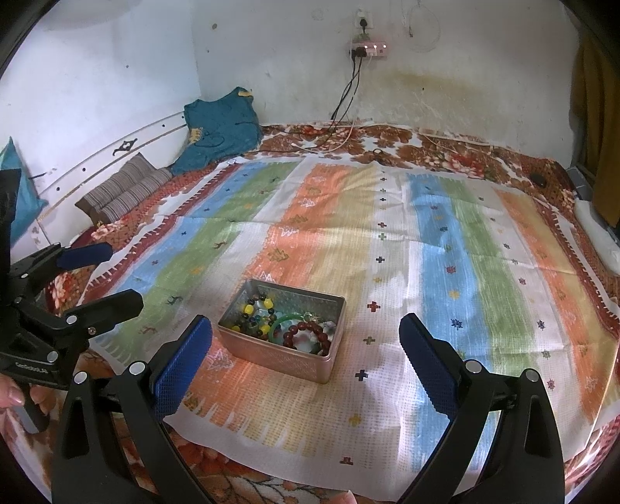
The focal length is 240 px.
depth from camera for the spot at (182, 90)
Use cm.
95.8 cm
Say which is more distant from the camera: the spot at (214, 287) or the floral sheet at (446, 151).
the floral sheet at (446, 151)
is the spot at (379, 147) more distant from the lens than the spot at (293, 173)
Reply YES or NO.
YES
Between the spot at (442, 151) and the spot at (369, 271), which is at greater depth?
the spot at (442, 151)
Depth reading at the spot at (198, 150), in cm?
91.0 cm
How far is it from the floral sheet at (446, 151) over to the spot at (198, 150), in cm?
106.0 cm
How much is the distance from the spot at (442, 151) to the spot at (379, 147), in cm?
27.0 cm
